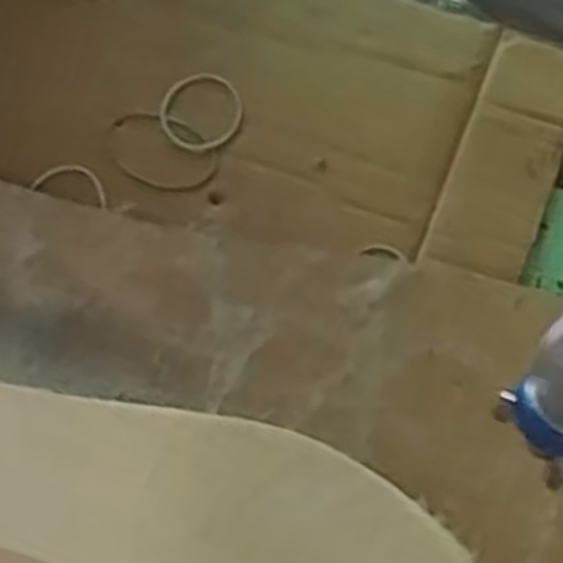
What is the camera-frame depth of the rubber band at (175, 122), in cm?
61.6
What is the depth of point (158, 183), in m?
0.612
